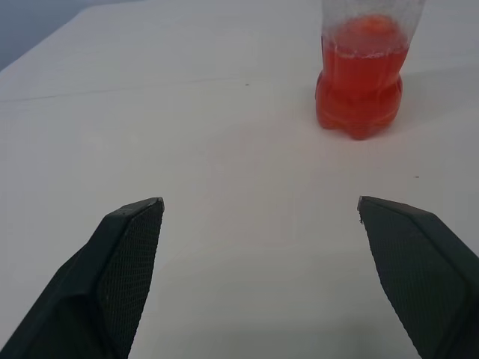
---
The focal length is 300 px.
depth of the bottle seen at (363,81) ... 19 centimetres.
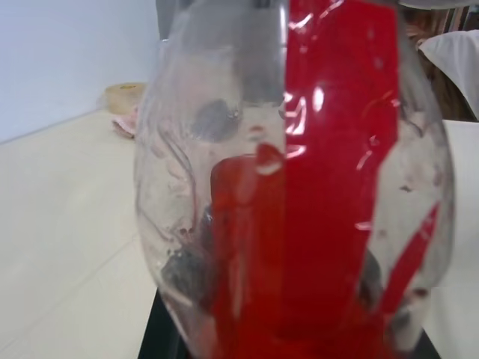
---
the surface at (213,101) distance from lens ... 20 centimetres.
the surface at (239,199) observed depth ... 12 centimetres.
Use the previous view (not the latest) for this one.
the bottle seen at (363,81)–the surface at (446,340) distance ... 17 centimetres.
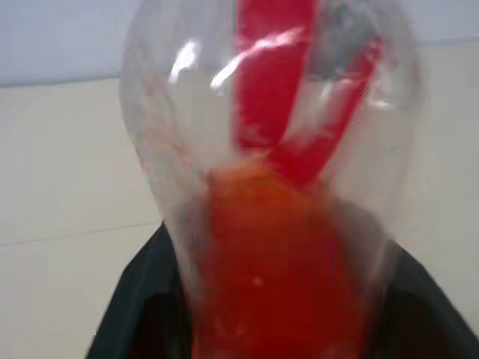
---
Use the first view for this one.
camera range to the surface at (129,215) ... 8 centimetres.
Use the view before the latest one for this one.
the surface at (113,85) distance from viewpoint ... 73 centimetres.
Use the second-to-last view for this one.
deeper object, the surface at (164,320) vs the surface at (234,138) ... The surface at (234,138).
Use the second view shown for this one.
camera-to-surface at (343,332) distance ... 6 centimetres.
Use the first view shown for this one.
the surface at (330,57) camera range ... 20 centimetres.
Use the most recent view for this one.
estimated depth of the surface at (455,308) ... 7 centimetres.
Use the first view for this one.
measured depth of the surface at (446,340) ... 6 centimetres.
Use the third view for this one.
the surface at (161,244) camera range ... 7 centimetres.
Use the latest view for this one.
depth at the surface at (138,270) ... 7 centimetres.
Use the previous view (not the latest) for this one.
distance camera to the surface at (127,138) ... 54 centimetres.
